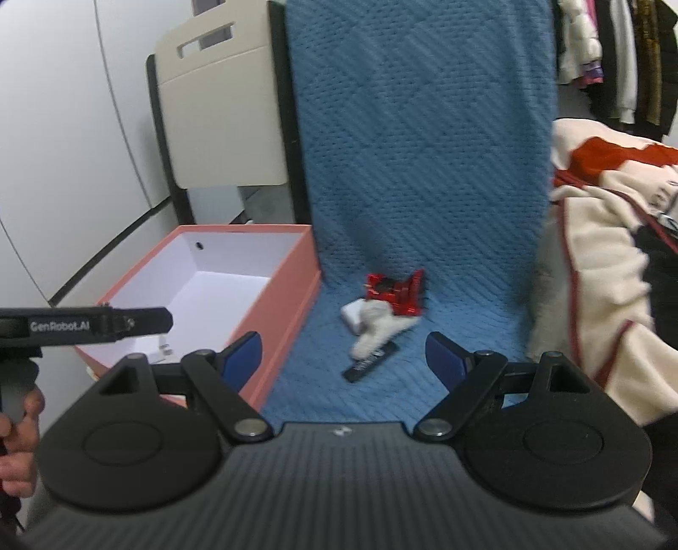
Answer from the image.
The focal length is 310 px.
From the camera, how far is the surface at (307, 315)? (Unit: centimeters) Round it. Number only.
50
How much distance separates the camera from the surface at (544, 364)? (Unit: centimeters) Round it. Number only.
8
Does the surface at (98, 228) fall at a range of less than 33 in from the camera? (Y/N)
Y
